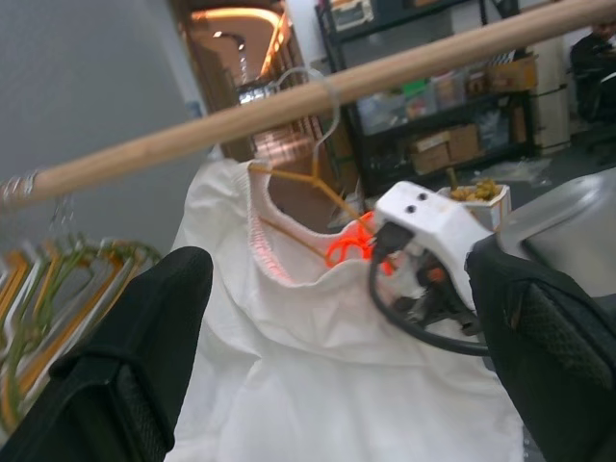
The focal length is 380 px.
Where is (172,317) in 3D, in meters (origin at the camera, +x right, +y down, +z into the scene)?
(-0.027, 0.017, 0.075)

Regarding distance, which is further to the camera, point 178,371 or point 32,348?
point 32,348

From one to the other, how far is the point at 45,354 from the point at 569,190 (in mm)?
398

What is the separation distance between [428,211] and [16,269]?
360 mm

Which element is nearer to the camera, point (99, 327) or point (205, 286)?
point (99, 327)

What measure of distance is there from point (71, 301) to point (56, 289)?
31mm

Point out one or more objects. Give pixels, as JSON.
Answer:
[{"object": "shorts", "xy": [318, 385]}, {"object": "hanger", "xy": [312, 188]}]

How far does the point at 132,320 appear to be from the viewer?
2.61 inches

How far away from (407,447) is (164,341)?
0.956ft

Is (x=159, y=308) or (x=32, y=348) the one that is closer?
(x=159, y=308)

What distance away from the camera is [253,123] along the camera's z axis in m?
0.29

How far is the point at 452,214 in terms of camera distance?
24.2cm

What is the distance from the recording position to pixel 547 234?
0.22 metres

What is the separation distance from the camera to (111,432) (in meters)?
0.06

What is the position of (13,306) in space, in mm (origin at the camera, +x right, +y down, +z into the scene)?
(-242, 61, 308)

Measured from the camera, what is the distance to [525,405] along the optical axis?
77 millimetres

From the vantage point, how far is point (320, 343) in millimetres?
311

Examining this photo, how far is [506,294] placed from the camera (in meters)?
0.08
